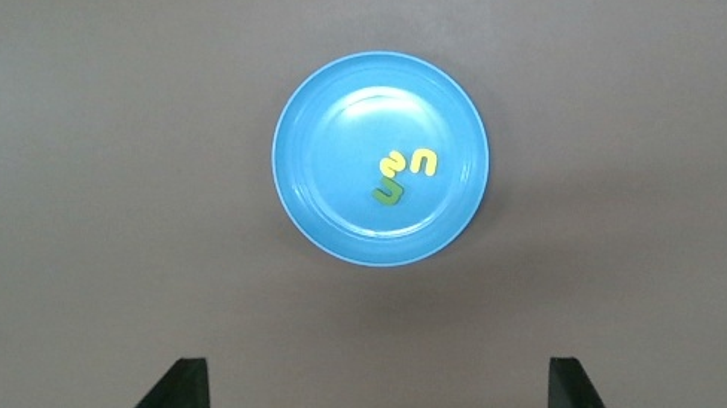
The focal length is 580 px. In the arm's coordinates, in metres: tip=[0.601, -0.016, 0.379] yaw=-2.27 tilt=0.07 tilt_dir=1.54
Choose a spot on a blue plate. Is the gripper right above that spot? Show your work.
Blue plate: pixel (380, 145)
Going straight down, the gripper lands at: (427, 166)
Gap right in the image ≈ -0.044 m
Gap up in the image ≈ 0.020 m
Image right, in the arm's axes = (cos(yaw), sin(yaw)) = (cos(-2.27), sin(-2.27)) = (-0.644, -0.765)
Image up, in the arm's axes = (-sin(yaw), cos(yaw)) = (0.765, -0.644)
Move = gap right × image right + gap up × image up = -0.044 × (-0.644, -0.765) + 0.020 × (0.765, -0.644) = (0.044, 0.021) m
Goal = tip + move = (0.601, -0.016) + (0.044, 0.021) = (0.645, 0.005) m
Length of the move = √(0.044² + 0.021²) = 0.049 m
Lined up (within 0.02 m)? 0.049 ≥ 0.02, so no
